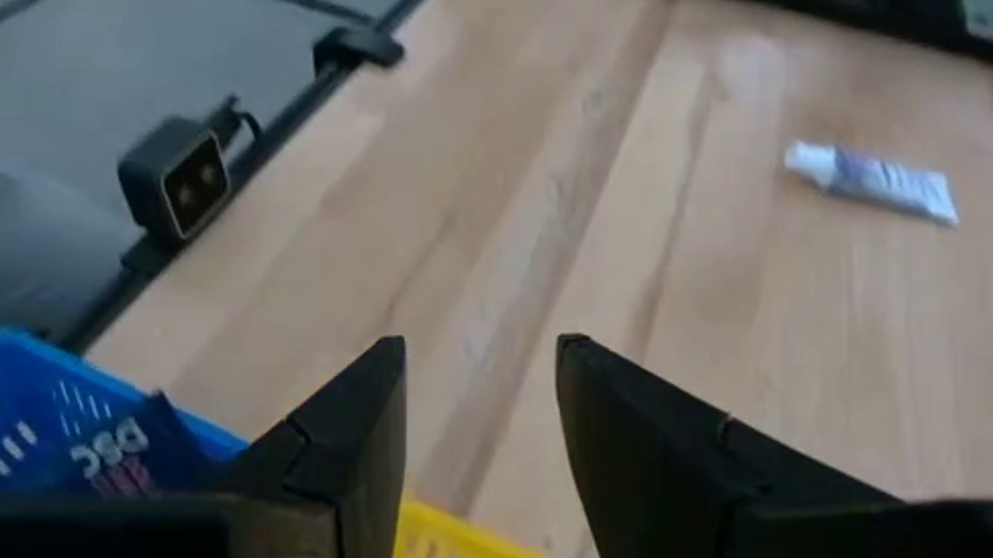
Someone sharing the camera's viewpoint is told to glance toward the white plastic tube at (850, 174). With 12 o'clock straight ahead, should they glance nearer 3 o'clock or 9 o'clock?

3 o'clock

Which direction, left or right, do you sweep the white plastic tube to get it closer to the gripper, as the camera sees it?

left

